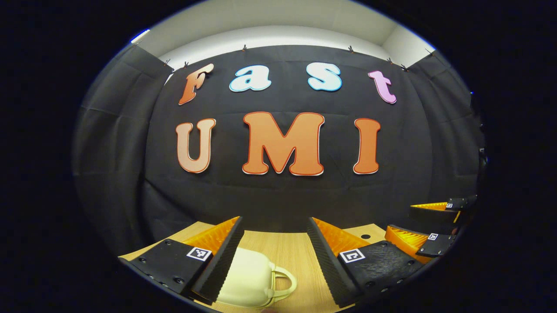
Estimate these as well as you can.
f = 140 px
1. How far back from the lens is the spot at pixel (285, 71) in millimeters?
620 millimetres
2. Estimate the camera's range to the spot at pixel (350, 74). Report lengths in millimeters.
593 millimetres
3. Measure the straight-line distance from the spot at pixel (166, 191) to the spot at pixel (244, 172). Report lengths in millimeters.
617 millimetres
4. Estimate how far from the lens the spot at pixel (244, 115) is. Report lengths in millimeters.
638 millimetres
5. Where along the depth axis is the spot at pixel (166, 191), counting from the camera in millimeters?
687 millimetres
6. Checking: how far is the spot at pixel (244, 172) from my camera right now in millimeters?
647 millimetres
